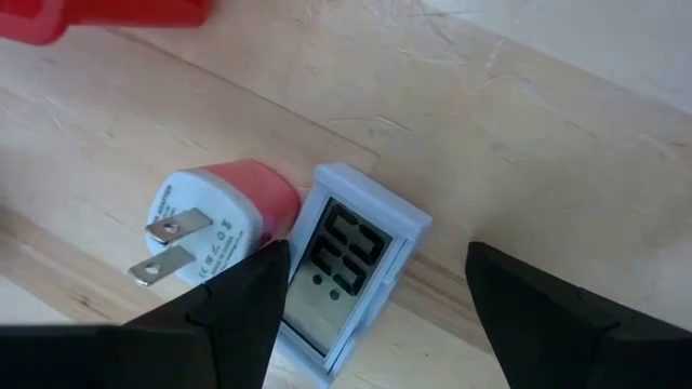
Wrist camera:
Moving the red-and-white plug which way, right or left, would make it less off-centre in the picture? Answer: Right
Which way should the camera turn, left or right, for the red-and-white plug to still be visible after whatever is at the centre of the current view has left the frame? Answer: Left
